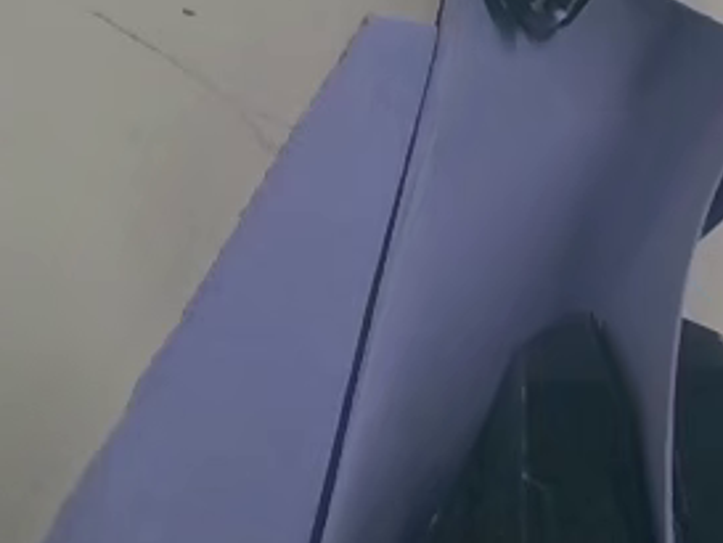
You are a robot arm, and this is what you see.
the paper @ [470, 213] depth from viewpoint = 0.11 m
straight-line distance pixel [456, 507] to the paper @ [470, 213] = 0.04 m
pixel [1, 493] z distance from camera = 0.08 m
straight-line distance pixel [279, 398] to pixel [679, 491] = 0.03 m
farther from viewpoint pixel [308, 390] vs pixel [679, 491] = Pixel [308, 390]
